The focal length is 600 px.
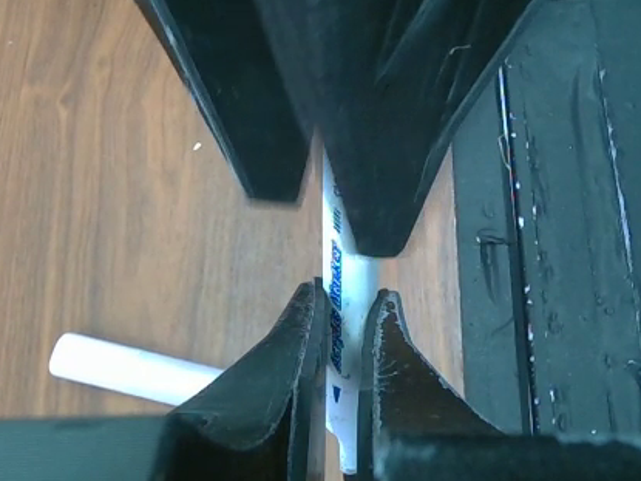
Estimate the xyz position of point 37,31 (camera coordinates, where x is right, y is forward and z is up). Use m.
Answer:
(-0.194, 0.427, 0.145)

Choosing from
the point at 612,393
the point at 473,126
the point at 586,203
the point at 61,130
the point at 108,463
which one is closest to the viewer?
the point at 108,463

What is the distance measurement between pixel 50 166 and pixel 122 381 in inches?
5.92

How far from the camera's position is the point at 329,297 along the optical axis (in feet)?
0.438

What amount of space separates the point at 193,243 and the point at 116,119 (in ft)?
0.335

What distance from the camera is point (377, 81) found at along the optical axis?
8.8 centimetres

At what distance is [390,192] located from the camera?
0.331 feet

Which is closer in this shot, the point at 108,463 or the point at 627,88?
the point at 108,463

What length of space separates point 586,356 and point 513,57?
0.194 m

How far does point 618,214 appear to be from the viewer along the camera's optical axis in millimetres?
339

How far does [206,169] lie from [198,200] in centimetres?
2.1

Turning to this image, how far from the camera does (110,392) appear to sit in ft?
1.151

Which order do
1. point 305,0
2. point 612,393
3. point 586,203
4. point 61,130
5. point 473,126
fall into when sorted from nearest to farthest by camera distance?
1. point 305,0
2. point 612,393
3. point 586,203
4. point 473,126
5. point 61,130

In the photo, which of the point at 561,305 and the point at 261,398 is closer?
the point at 261,398

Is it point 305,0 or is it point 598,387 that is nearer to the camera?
point 305,0

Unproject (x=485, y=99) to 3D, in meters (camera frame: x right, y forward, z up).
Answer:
(0.107, 0.376, 0.091)

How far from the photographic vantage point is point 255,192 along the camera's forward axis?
0.133 meters

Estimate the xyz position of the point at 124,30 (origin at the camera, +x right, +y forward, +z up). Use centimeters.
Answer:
(-13.4, 42.0, 14.5)

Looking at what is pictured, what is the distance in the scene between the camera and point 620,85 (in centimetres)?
36.1

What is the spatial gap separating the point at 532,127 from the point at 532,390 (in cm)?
15.9

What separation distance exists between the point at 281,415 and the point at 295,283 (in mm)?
278

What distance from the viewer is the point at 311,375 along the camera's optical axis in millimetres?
102

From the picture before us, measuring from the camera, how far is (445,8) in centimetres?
9.0
